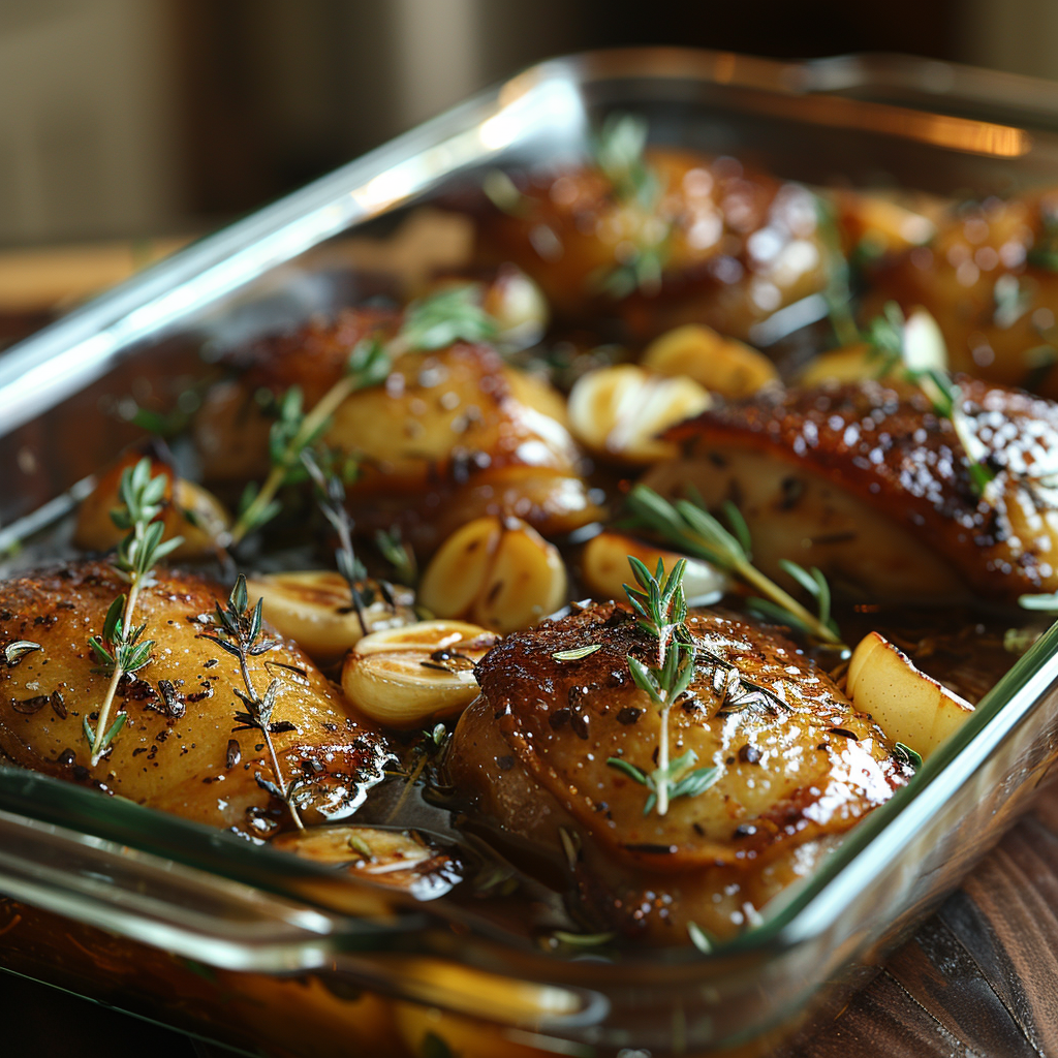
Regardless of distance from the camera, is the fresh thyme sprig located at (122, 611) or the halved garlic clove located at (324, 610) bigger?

The fresh thyme sprig

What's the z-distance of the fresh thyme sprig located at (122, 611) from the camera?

42.0 centimeters

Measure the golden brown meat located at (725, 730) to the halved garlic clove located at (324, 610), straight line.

11.6 centimeters

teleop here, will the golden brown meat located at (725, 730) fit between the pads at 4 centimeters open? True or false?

False

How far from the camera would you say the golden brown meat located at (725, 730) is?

38.6 centimeters

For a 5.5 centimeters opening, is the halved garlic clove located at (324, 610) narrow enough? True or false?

True

